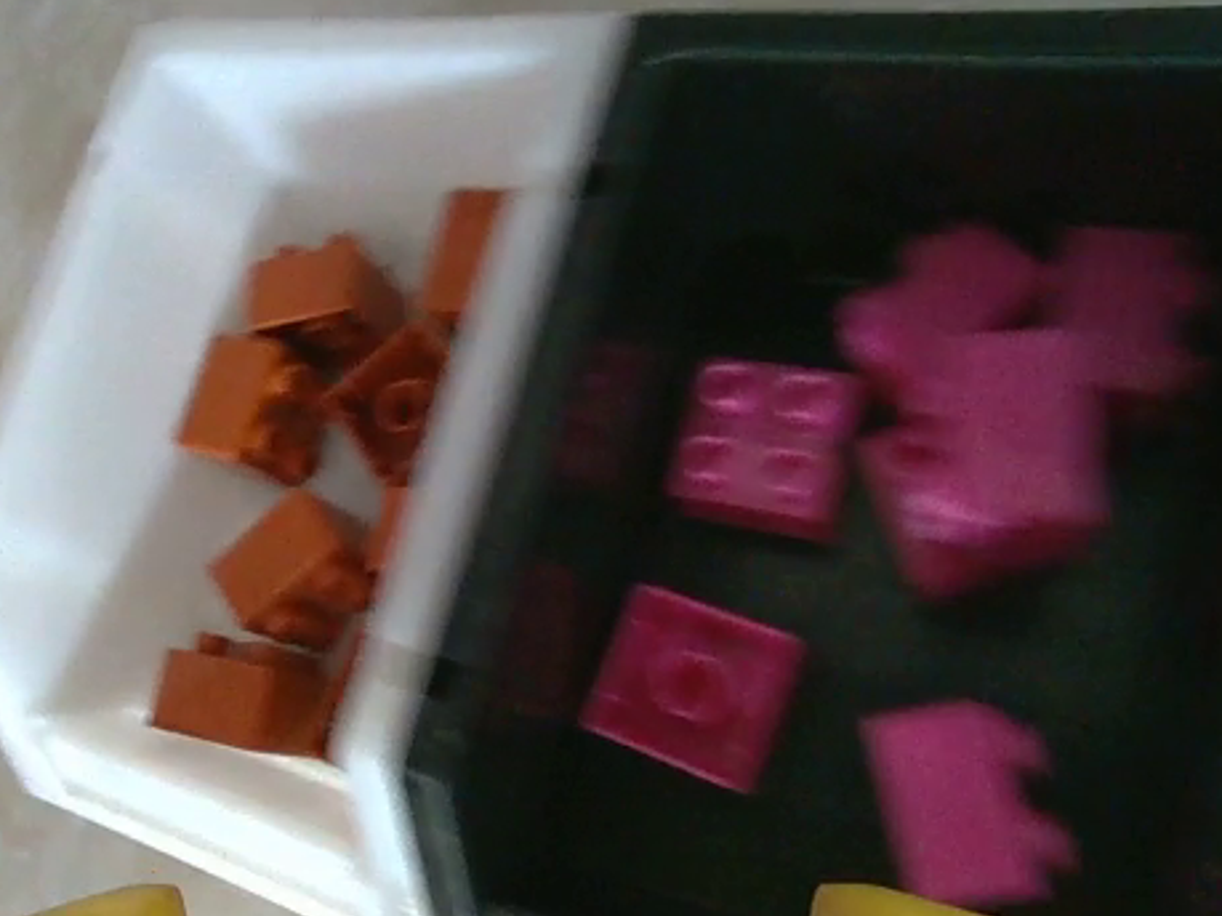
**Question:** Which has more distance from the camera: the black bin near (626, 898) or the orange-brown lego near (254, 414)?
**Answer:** the orange-brown lego

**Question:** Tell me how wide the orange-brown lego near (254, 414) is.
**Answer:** roughly 3.3 cm

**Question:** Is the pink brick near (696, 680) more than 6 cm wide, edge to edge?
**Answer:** no

